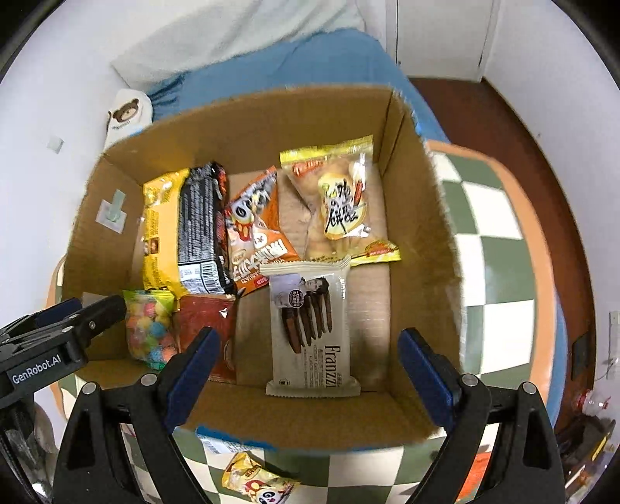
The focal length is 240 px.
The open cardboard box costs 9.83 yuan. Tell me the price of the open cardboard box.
9.83 yuan
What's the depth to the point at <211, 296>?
229 mm or so.
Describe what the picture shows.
A robot gripper is held over an open cardboard box of packaged snacks on a green and white checkered surface, with one more snack lying outside the box.
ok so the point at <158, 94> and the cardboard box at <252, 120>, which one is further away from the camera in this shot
That's the point at <158, 94>.
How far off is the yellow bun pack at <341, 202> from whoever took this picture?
About 212 mm.
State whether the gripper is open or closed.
The gripper is open.
